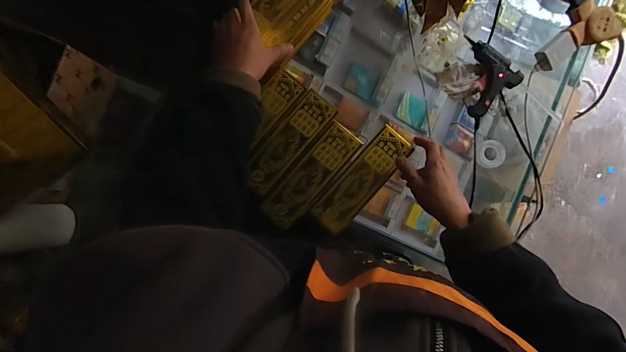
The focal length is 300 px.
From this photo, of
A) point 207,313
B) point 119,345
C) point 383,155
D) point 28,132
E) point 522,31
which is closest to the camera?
point 119,345

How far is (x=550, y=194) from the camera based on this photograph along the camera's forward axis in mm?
1312

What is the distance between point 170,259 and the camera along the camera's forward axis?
24.0 cm

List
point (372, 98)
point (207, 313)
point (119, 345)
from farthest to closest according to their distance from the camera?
point (372, 98) → point (207, 313) → point (119, 345)

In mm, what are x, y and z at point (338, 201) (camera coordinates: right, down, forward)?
(42, 41, 489)

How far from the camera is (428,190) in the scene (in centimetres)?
41.9

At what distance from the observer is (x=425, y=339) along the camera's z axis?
0.218 metres

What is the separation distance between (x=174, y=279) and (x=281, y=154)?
28.9 cm

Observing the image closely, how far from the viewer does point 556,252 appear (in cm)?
128.5

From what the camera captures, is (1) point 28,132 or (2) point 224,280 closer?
(2) point 224,280

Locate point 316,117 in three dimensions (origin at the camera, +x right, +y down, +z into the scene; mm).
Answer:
(7, -98, 498)

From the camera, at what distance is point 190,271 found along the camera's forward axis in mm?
239

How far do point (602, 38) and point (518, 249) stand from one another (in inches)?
17.02

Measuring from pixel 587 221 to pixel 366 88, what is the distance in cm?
130.2

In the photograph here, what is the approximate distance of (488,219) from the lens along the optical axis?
37.4 cm

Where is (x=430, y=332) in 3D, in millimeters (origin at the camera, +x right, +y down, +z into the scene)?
(87, 116, 222)

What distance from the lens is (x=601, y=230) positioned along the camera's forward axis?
4.196 ft

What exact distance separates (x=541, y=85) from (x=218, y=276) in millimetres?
829

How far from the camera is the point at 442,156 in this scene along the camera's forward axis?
1.481 ft

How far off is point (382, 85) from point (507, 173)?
366mm

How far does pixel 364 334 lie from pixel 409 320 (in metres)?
0.037

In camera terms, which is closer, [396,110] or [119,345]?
[119,345]

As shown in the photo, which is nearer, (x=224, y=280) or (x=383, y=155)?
(x=224, y=280)
